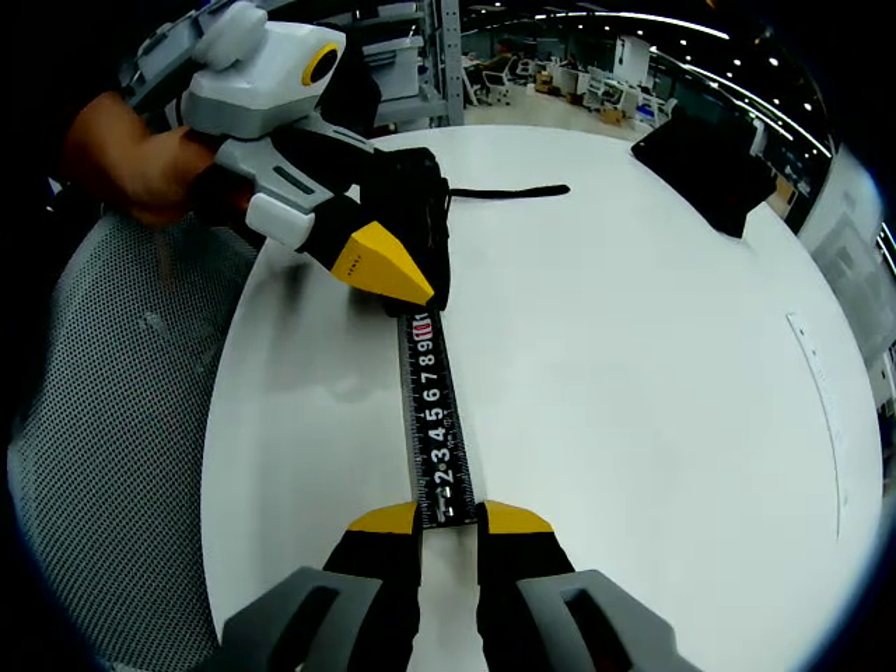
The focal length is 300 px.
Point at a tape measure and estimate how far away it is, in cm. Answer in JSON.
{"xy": [445, 500], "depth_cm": 10.5}
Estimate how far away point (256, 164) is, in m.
0.100
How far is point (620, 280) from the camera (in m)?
0.187
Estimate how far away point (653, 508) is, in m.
0.113
